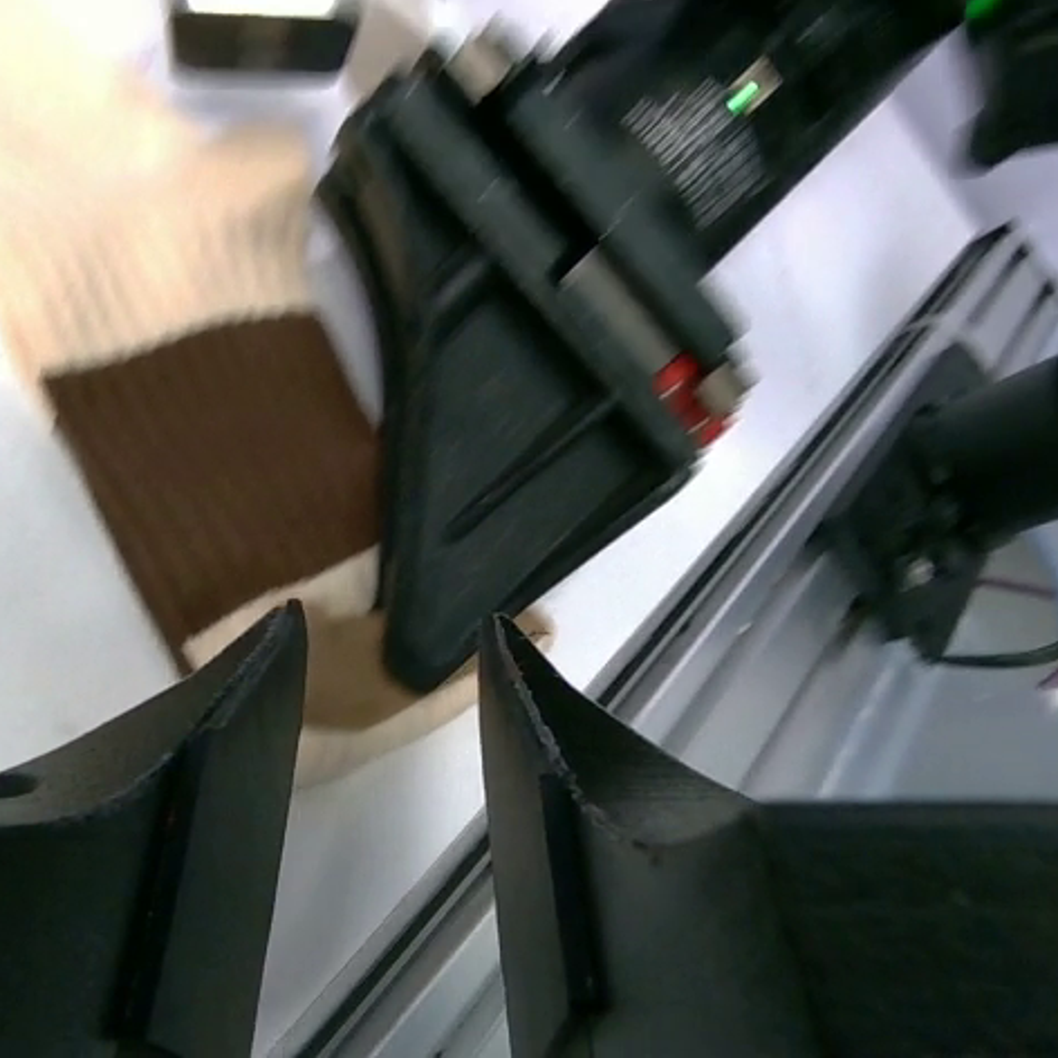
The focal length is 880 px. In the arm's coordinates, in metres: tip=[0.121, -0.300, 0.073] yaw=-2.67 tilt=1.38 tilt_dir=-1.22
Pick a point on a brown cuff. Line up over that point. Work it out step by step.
Brown cuff: at (220, 442)
Where the gripper would land: (251, 707)
Gap right in the image ≈ -0.017 m
Gap up in the image ≈ 0.061 m
Image right, in the arm's axes = (cos(yaw), sin(yaw)) = (cos(-2.67), sin(-2.67)) = (-0.891, -0.454)
Image up, in the arm's axes = (-sin(yaw), cos(yaw)) = (0.454, -0.891)
Move = gap right × image right + gap up × image up = -0.017 × (-0.891, -0.454) + 0.061 × (0.454, -0.891) = (0.043, -0.047) m
Target = tip + move = (0.121, -0.300) + (0.043, -0.047) = (0.164, -0.347) m
Length of the move = √(0.043² + (-0.047)²) = 0.064 m
Lined up before moving (within 0.02 m)? 0.064 ≥ 0.02, so no
